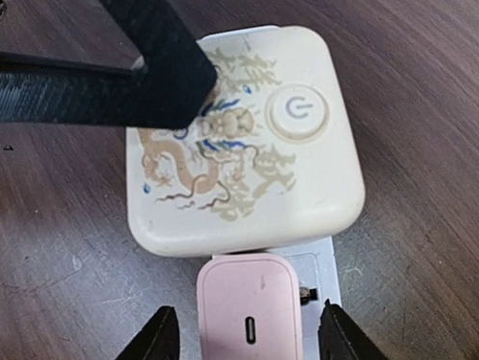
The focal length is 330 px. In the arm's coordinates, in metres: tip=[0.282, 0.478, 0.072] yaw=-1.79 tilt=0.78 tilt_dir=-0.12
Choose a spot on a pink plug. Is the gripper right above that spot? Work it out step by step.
Pink plug: at (249, 309)
Going straight down, the gripper lands at: (249, 323)
Offset right in the image ≈ 0.002 m
Offset up in the image ≈ 0.007 m
Image right, in the arm's axes = (cos(yaw), sin(yaw)) = (cos(-1.79), sin(-1.79)) = (-0.217, -0.976)
Image up, in the arm's axes = (-sin(yaw), cos(yaw)) = (0.976, -0.217)
Move = offset right · image right + offset up · image up = 0.002 · (-0.217, -0.976) + 0.007 · (0.976, -0.217) = (0.006, -0.003) m
New position = tip + move = (0.282, 0.478) + (0.006, -0.003) = (0.288, 0.475) m
Length of the move = √(0.006² + (-0.003)²) = 0.007 m
Lined up (within 0.02 m)? 0.007 < 0.02, so yes
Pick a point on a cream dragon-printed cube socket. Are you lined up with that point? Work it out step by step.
Cream dragon-printed cube socket: at (249, 151)
Going straight down, the gripper lands at: (249, 323)
Offset right in the image ≈ 0.005 m
Offset up in the image ≈ 0.043 m
Image right, in the arm's axes = (cos(yaw), sin(yaw)) = (cos(-1.79), sin(-1.79)) = (-0.217, -0.976)
Image up, in the arm's axes = (-sin(yaw), cos(yaw)) = (0.976, -0.217)
Move = offset right · image right + offset up · image up = 0.005 · (-0.217, -0.976) + 0.043 · (0.976, -0.217) = (0.041, -0.014) m
New position = tip + move = (0.282, 0.478) + (0.041, -0.014) = (0.323, 0.464) m
Length of the move = √(0.041² + (-0.014)²) = 0.043 m
Lined up (within 0.02 m)? 0.043 ≥ 0.02, so no
